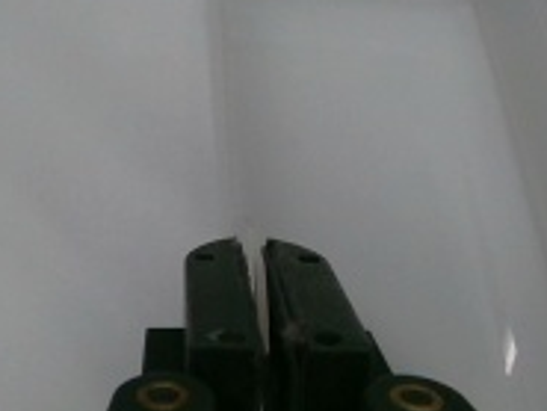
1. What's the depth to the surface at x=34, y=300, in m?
Its depth is about 0.124 m.
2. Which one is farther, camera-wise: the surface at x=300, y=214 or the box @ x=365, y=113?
The box @ x=365, y=113 is farther.
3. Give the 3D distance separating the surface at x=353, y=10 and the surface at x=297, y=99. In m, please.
approx 0.036 m
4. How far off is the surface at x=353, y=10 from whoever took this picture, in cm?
I'd estimate 18.3 cm.
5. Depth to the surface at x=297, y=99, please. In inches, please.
6.5 in from the camera.
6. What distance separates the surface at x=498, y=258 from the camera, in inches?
Roughly 6.0 in.
